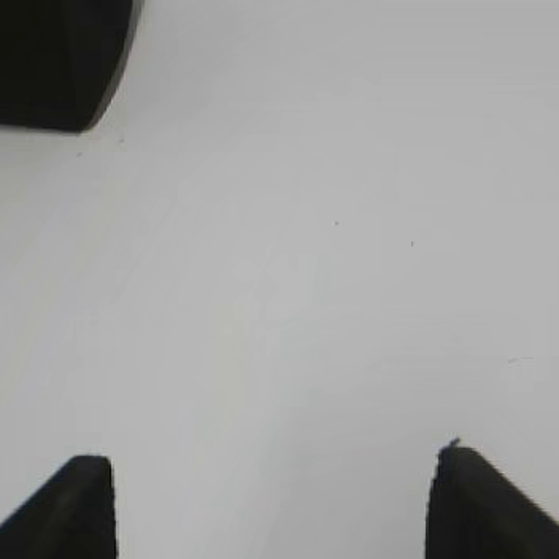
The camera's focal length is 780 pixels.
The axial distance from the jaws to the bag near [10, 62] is 8.5 in.
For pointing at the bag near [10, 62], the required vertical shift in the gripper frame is up.
